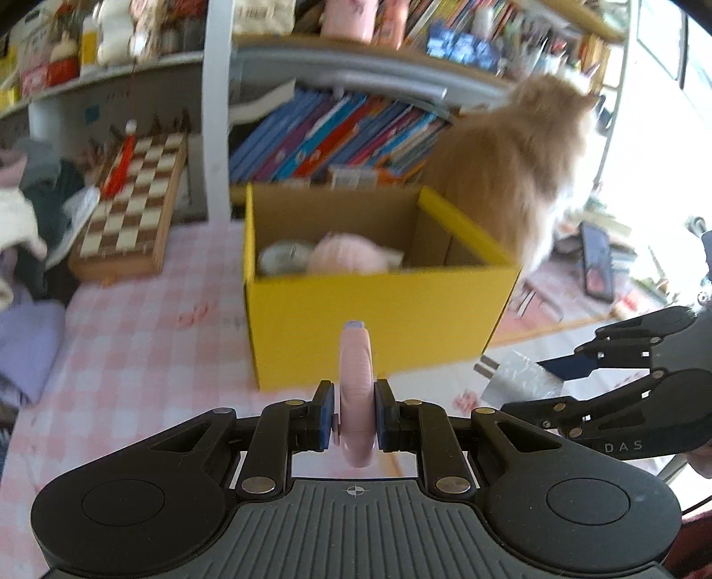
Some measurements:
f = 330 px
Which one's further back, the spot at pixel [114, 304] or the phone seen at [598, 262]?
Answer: phone seen at [598, 262]
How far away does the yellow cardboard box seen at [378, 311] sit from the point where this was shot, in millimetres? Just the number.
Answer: 253
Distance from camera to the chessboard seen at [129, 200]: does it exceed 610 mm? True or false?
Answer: False.
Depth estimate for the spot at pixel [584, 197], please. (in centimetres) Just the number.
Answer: 43
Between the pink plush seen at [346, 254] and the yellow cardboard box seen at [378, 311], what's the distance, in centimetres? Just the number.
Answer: 7
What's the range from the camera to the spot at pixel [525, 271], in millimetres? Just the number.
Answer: 461
